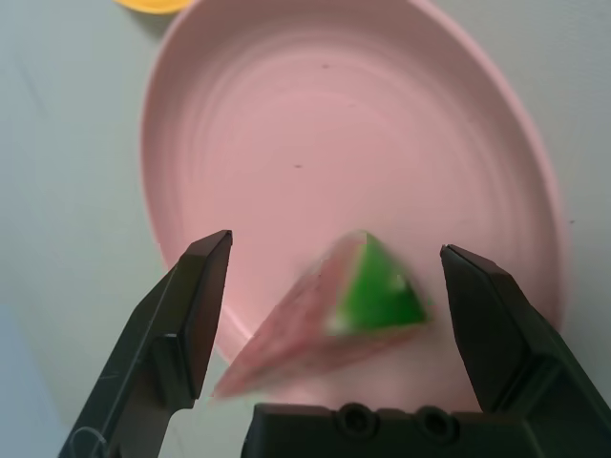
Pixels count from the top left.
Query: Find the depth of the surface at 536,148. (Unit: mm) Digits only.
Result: 110
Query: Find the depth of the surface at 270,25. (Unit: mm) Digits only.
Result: 140
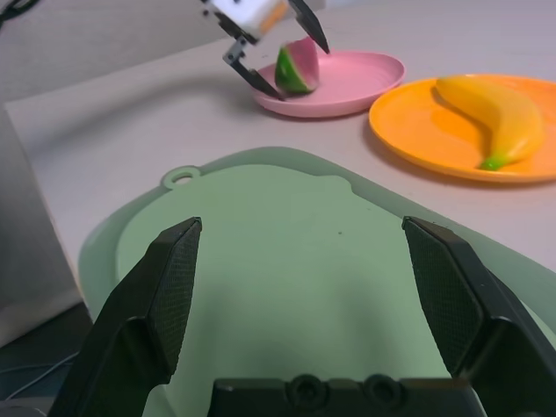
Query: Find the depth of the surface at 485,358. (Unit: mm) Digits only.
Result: 82
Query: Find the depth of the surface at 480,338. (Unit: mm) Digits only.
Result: 80
